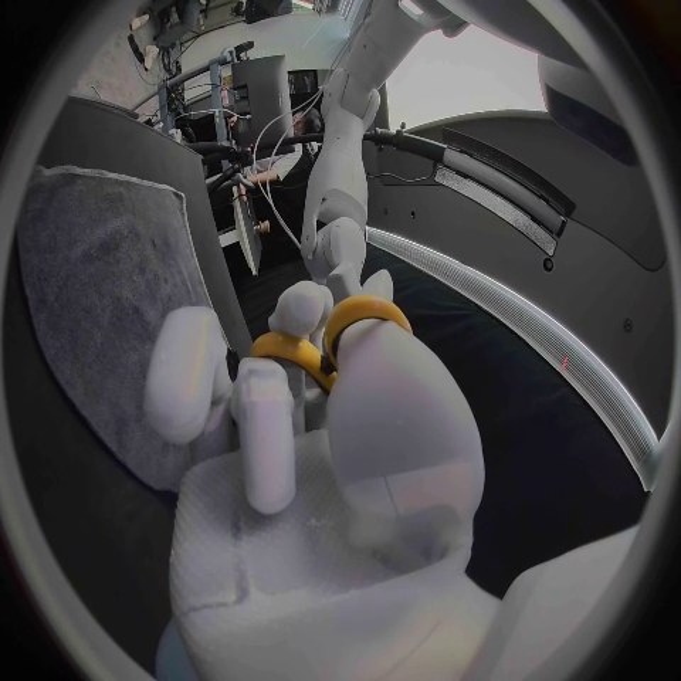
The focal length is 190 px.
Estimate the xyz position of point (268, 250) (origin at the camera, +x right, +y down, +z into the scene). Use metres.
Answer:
(-0.927, -0.991, 2.461)

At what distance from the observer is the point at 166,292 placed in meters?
0.196

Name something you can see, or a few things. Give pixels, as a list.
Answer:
- yellow handles (329, 336)

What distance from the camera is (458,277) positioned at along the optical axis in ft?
5.026

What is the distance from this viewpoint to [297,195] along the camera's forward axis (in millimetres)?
2317

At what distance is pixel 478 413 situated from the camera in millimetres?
797

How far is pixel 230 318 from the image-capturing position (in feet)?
1.451

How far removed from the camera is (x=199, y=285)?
11.59 inches

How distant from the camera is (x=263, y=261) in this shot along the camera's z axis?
2.464 m

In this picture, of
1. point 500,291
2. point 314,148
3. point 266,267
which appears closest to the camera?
point 500,291

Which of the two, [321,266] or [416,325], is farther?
[416,325]

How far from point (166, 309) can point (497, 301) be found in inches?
72.64

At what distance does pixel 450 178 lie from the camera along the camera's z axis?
15.78 inches

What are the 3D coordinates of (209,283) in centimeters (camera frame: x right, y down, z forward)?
(-27.2, -9.7, 35.3)

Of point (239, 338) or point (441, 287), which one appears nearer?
point (239, 338)

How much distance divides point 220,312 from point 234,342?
0.260 feet

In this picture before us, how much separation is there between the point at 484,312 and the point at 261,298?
2.126 metres

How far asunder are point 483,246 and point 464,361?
2.666ft
